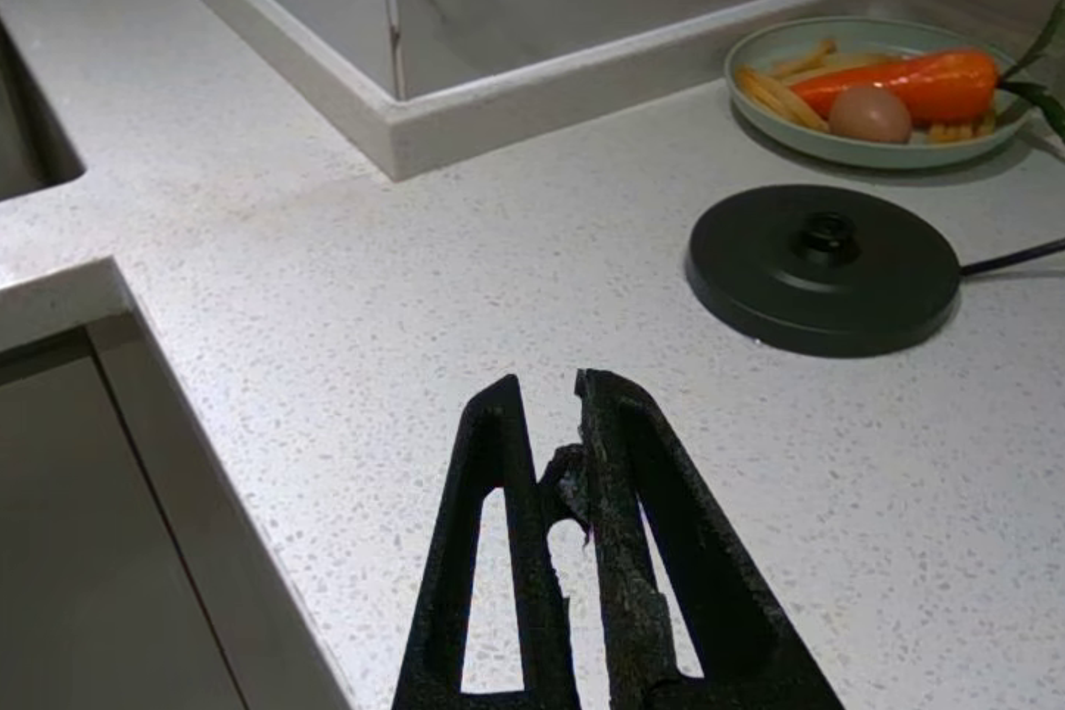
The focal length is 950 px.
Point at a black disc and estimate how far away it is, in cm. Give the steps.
Location: (824, 270)
Endpoints: (689, 245), (957, 295)
Apparent span = √((957 − 689)² + (295 − 245)²) = 273 px
Real span ≈ 14.1 cm
Depth = focal length × real span ÷ apparent span = 950 × 14.1 ÷ 273 = 49.1 cm
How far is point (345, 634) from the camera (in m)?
0.371
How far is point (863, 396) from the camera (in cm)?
45.9
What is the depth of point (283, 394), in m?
0.470
